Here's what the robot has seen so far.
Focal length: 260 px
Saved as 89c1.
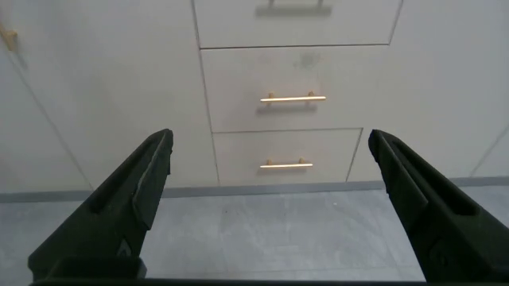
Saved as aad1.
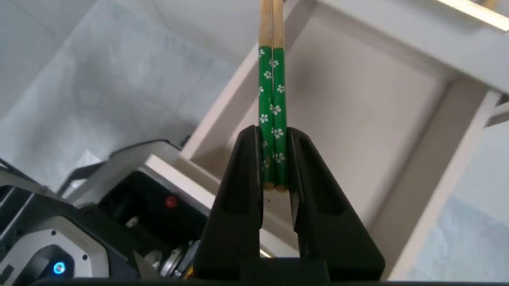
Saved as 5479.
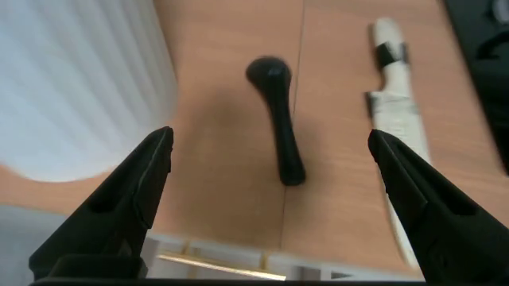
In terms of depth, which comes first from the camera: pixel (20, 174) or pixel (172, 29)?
Pixel (20, 174)
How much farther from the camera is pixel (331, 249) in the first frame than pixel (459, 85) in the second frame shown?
31.5 cm
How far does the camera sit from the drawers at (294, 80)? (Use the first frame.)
59.3 cm
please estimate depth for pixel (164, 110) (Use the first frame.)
63.1 cm
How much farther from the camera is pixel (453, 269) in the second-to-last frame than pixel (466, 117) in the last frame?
48.2 cm
